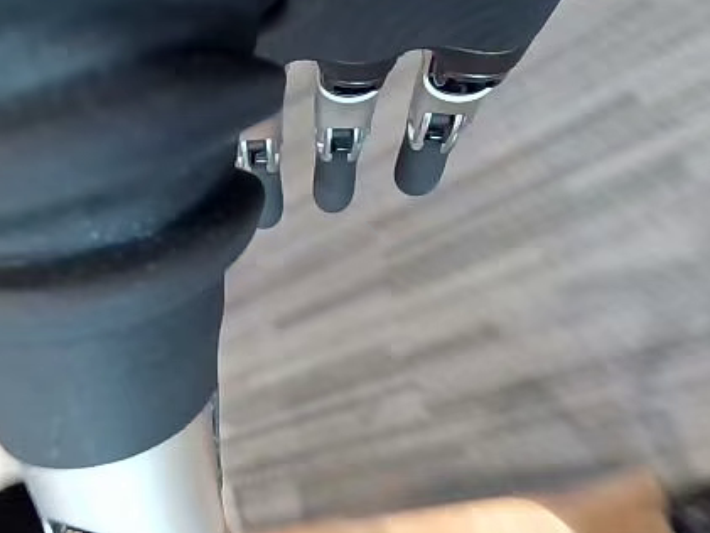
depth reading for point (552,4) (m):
0.087
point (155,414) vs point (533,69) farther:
point (533,69)
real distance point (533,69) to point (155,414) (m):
0.669
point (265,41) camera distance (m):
0.069
